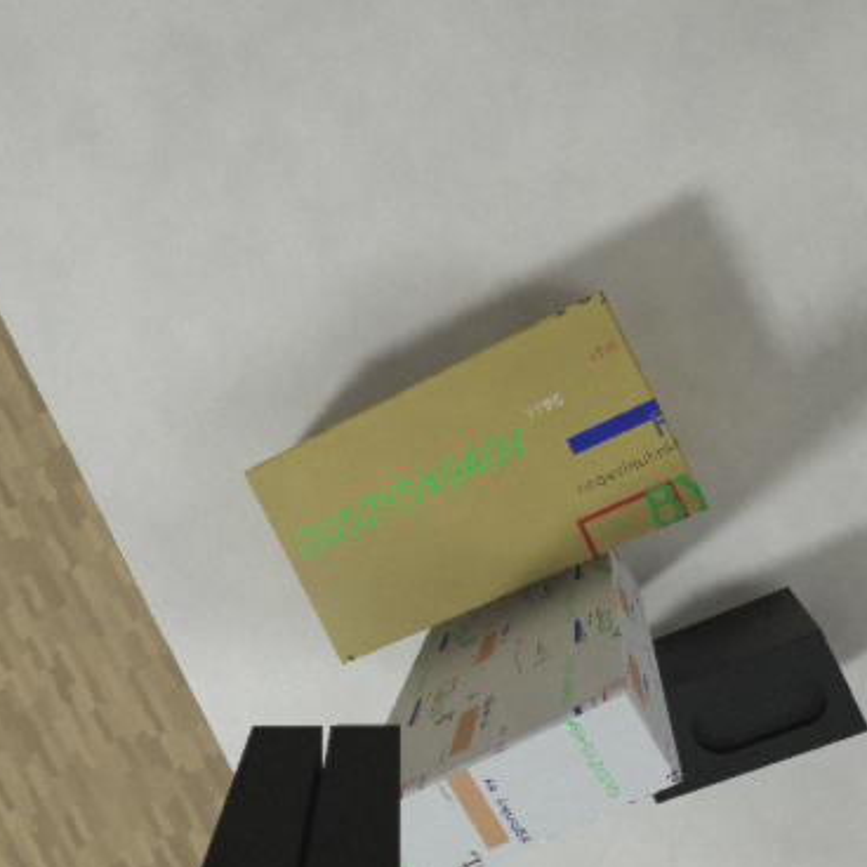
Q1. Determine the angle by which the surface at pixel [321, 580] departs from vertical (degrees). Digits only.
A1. 90

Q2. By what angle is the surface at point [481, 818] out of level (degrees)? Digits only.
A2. 0

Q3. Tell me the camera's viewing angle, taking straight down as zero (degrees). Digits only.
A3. 13

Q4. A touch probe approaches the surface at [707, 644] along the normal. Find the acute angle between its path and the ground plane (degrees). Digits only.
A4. 0

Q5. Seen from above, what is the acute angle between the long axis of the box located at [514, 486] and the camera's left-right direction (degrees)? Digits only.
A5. 27

